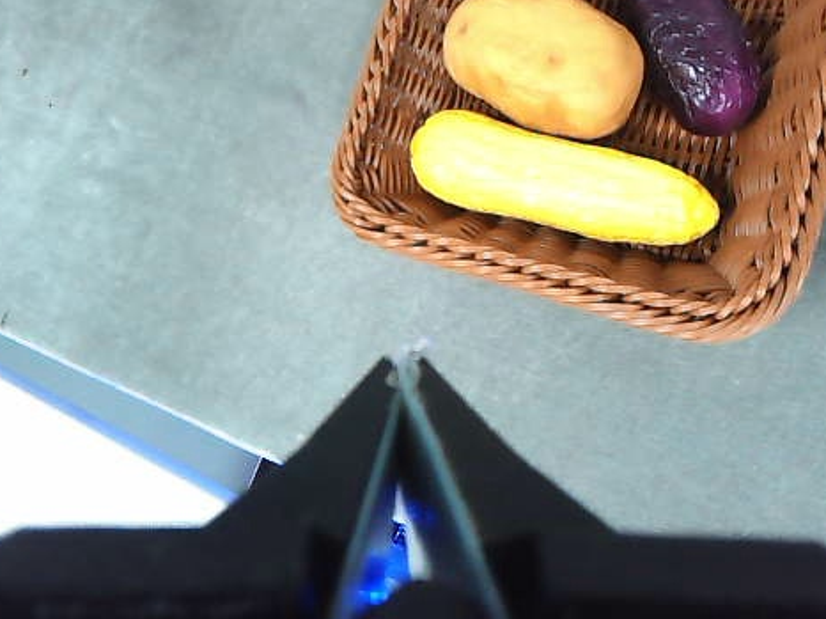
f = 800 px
**With the camera looking straight north, which compass direction, west or east, leads from the potato toward the eggplant?**
east

**If a sideways scanning beam hits the potato after the eggplant, is it travelling toward the right or left?**
left

